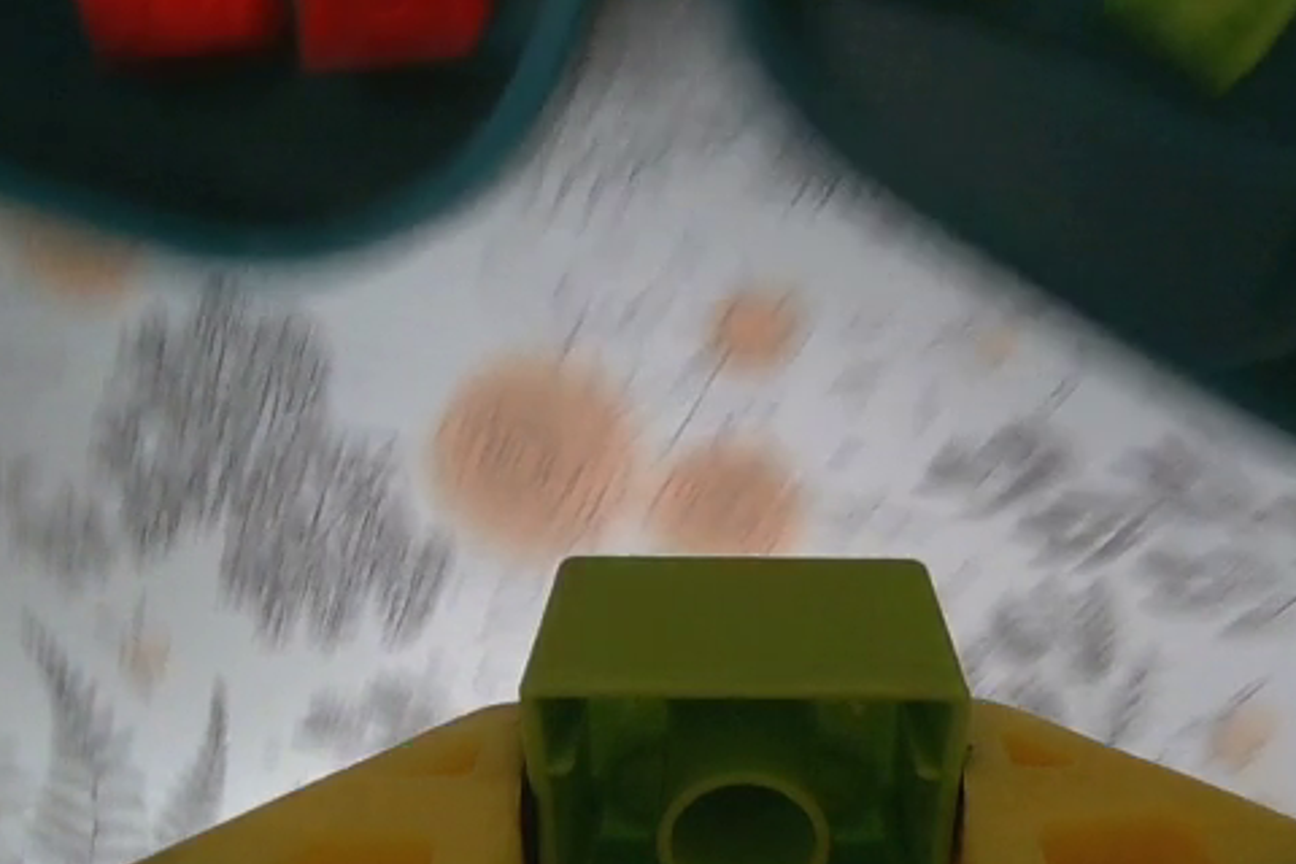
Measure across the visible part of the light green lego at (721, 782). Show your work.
True span ≈ 3.1 cm
Edges: (530, 782), (959, 782)
Span in the image = 959 − 530 = 429 px
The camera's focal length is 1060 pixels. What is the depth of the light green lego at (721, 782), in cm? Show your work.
Distance = focal length × true span / span in the image = 1060 × 3.1 / 429 = 7.7 cm
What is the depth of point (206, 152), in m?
0.214
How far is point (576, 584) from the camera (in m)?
0.090
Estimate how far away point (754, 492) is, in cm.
22.1
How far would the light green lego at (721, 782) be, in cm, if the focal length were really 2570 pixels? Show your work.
Distance = focal length × true span / span in the image = 2570 × 3.1 / 429 = 18.6 cm
